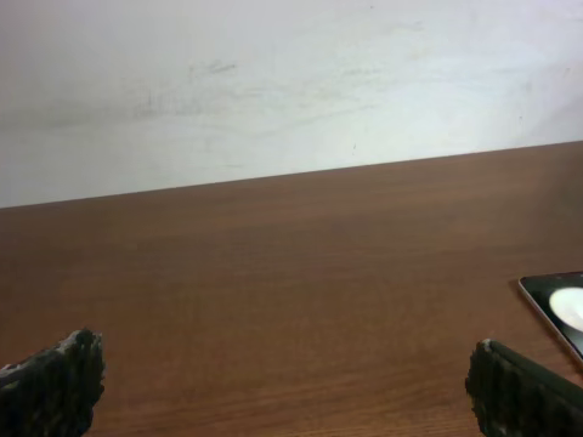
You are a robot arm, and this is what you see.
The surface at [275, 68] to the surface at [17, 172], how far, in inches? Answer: 16.4
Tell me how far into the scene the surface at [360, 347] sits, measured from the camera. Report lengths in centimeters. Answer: 31.6
